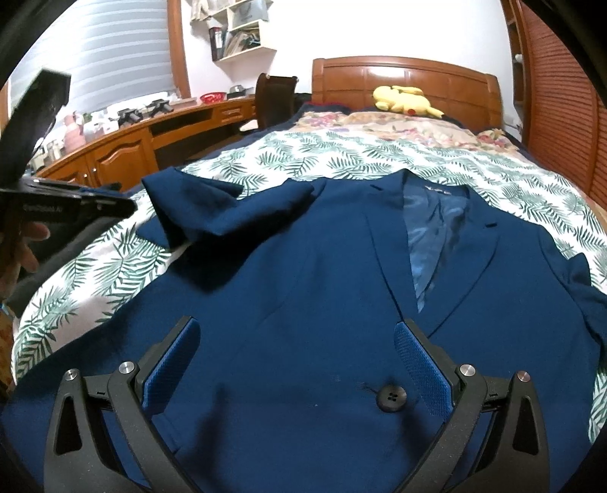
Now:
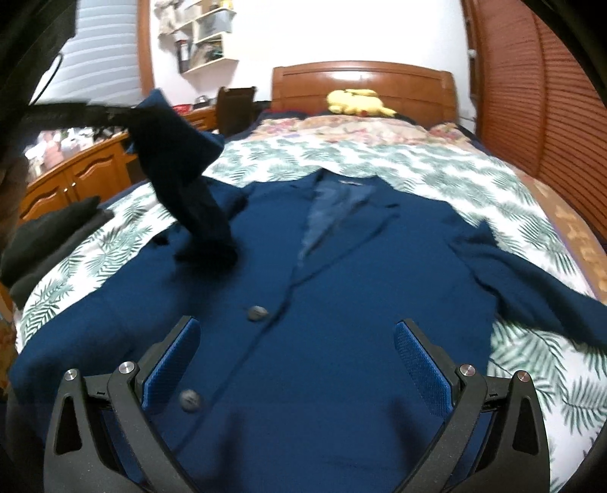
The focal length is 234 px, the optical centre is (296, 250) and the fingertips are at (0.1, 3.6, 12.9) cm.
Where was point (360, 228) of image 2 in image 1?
[477, 254]
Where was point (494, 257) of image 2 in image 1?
[599, 301]
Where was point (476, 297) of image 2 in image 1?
[586, 344]
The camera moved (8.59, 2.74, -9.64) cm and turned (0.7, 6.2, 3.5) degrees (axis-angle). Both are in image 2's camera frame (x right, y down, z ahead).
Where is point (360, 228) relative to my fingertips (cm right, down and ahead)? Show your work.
Match in image 1: (477, 254)
Lens distortion: too large to triangulate
Depth by eye ≈ 32.6 cm
Right of the camera ≈ 9.2 cm
Down from the camera ≈ -3.1 cm
Offset = (right, down, depth) − fingertips = (9.2, -3.1, 32.6) − (0.1, 3.6, 12.9) = (9.1, -6.7, 19.7) cm
Between the fingers? no
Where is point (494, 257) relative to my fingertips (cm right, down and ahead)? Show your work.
Match in image 1: (599, 301)
Lens distortion: too large to triangulate
Depth by eye ≈ 20.0 cm
Right of the camera ≈ 23.1 cm
Down from the camera ≈ 0.8 cm
Offset = (right, down, depth) − fingertips = (23.1, 0.8, 20.0) − (0.1, 3.6, 12.9) = (23.0, -2.8, 7.1) cm
Between the fingers? no
